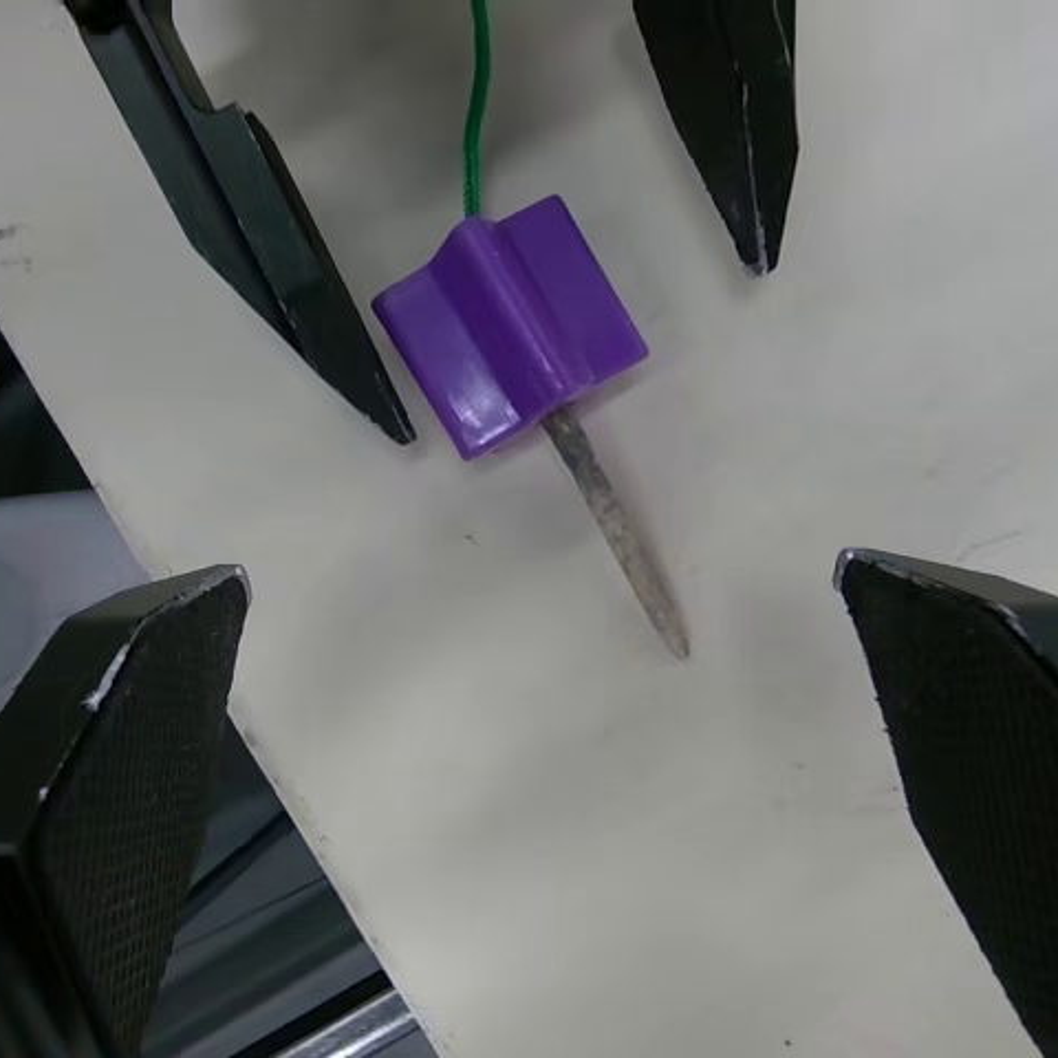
How much jaw opening does the purple block @ [510, 325] require? Tell me briefly.
Somewhere near 0.033 metres.

